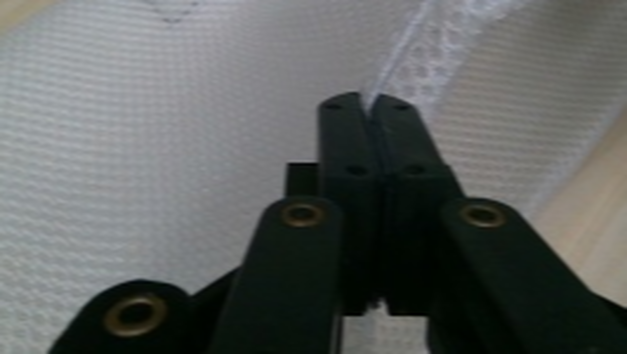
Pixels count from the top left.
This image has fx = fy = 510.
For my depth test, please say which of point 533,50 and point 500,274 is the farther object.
Point 533,50.
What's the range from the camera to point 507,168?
18.5 centimetres.
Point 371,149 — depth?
9.3 centimetres.
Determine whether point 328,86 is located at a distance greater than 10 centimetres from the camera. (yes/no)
Yes.
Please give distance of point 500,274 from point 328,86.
12.5 centimetres.
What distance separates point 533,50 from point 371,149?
14.5 centimetres.
